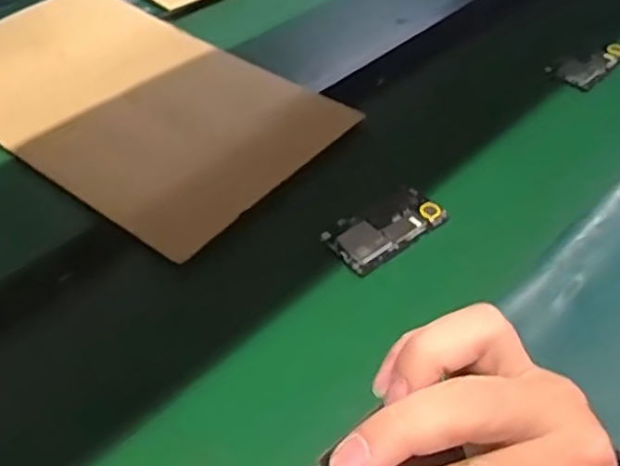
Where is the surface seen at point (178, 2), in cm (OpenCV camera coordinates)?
(-21.9, -38.3, 111.9)

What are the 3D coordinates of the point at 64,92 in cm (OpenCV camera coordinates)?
(-30.2, -17.3, 83.1)

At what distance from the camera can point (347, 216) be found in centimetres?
67.8

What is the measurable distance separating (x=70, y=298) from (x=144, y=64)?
1.183 feet

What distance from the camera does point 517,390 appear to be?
0.242 m

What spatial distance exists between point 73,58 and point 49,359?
0.438 meters

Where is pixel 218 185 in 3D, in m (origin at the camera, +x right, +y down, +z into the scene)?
(-0.095, -0.049, 0.693)

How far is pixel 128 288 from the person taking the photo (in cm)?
64.2

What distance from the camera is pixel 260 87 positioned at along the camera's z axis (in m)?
0.809

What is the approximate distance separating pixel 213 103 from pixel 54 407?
0.379m

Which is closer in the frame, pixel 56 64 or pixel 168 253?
pixel 168 253

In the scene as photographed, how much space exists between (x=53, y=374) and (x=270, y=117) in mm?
354

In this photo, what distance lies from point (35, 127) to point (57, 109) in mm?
41

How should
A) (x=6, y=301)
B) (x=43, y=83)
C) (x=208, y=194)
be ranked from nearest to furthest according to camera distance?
(x=6, y=301) < (x=208, y=194) < (x=43, y=83)

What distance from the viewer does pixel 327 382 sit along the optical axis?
65.7 centimetres

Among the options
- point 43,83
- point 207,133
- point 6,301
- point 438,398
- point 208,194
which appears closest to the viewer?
point 438,398

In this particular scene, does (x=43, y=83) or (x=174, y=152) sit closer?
(x=174, y=152)

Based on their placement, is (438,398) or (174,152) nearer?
(438,398)

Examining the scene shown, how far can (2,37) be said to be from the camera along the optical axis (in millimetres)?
911

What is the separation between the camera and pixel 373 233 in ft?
2.163

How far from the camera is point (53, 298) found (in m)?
0.632

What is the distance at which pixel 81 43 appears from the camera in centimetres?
90.6

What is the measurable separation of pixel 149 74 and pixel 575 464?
74.4cm
